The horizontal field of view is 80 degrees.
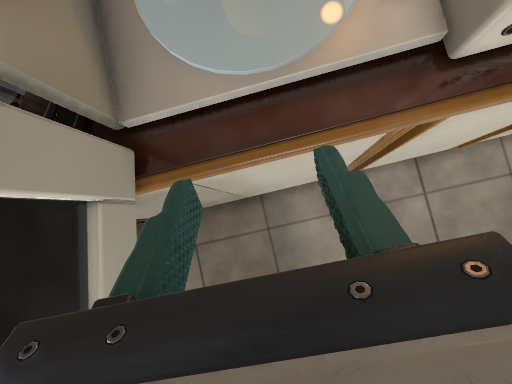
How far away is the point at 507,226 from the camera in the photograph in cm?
109.6

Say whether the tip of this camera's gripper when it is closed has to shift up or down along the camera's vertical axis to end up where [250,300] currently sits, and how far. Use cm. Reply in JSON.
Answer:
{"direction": "down", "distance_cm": 2.8}

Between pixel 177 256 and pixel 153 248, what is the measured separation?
0.011m

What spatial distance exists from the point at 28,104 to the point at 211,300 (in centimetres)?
31.3

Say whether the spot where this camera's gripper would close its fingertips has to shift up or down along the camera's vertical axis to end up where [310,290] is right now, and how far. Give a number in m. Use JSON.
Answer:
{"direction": "down", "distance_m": 0.025}

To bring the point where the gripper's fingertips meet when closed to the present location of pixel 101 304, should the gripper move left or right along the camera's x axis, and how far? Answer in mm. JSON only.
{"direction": "left", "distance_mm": 43}

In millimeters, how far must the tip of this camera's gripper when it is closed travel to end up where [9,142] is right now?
148

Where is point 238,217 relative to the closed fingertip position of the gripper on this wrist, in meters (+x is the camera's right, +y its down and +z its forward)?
(-0.070, 0.109, 1.070)

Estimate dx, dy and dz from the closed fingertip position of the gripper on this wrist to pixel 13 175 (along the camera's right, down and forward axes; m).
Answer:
(-0.143, -0.004, 0.026)

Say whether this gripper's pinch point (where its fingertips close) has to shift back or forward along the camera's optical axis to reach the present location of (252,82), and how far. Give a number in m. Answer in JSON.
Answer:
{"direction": "forward", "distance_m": 0.139}

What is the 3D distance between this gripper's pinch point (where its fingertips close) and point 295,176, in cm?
65.1

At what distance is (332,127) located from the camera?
311 mm

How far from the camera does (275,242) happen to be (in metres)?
1.198

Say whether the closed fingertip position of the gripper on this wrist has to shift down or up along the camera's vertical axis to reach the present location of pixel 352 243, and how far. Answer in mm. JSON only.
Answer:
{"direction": "down", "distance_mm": 21}

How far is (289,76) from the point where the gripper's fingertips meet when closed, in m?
0.175

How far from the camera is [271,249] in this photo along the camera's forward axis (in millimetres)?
1198

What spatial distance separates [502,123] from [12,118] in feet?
2.863

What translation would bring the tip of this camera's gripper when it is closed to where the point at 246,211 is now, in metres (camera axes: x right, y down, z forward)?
(-0.038, 0.084, 1.067)

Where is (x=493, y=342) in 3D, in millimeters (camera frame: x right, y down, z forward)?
(34, 22, 44)

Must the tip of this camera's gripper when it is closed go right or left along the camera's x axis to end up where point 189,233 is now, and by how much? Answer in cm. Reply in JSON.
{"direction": "left", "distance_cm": 2.8}
